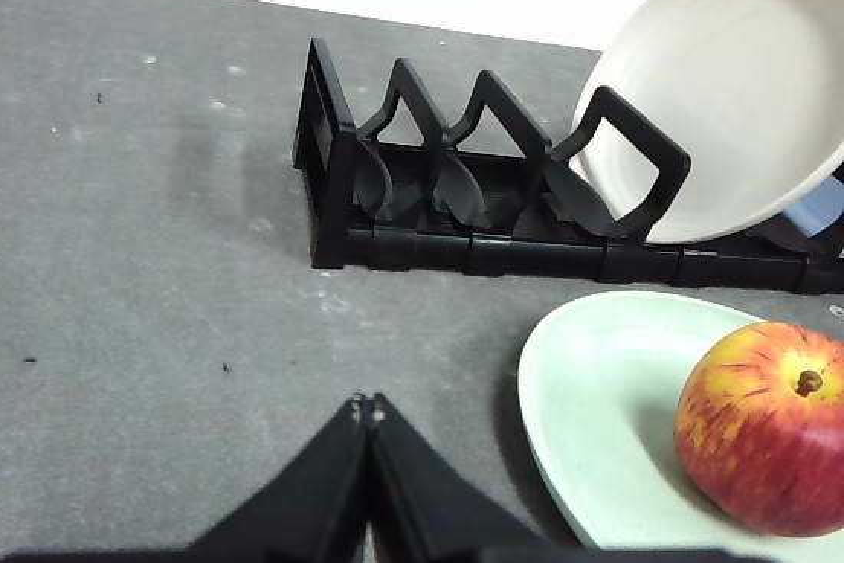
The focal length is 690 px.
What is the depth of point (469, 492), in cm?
9.1
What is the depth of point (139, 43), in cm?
53.4
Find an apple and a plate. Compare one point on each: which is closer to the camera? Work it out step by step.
Apple: pixel (760, 406), depth ≈ 23.4 cm
Plate: pixel (730, 58), depth ≈ 42.0 cm
Depths: 23.4 < 42.0
Closer to the camera: apple
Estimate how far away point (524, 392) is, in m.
0.269
